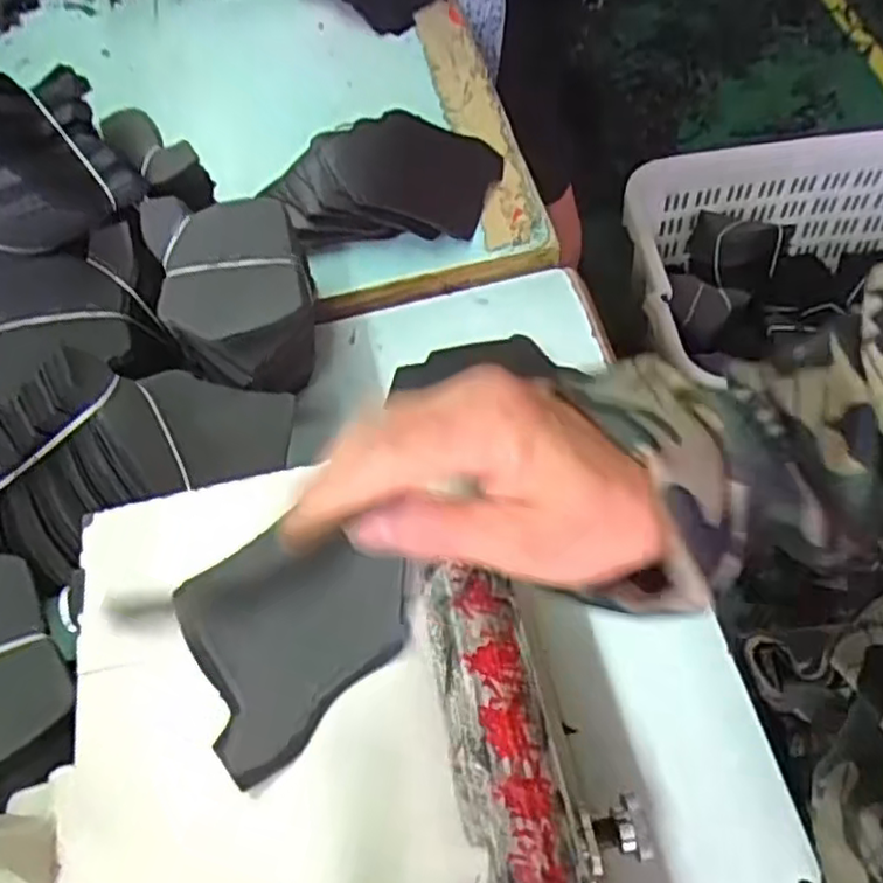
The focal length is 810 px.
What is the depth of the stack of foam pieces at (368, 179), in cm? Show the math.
Edges: (264, 190), (502, 176)
Physical size ≈ 20.6 cm
Size in pixels = √((502 - 264)² + (190 - 176)²) = 238 px
Depth = focal length · physical size / size in pixels = 810 · 20.6 / 238 = 70.1 cm
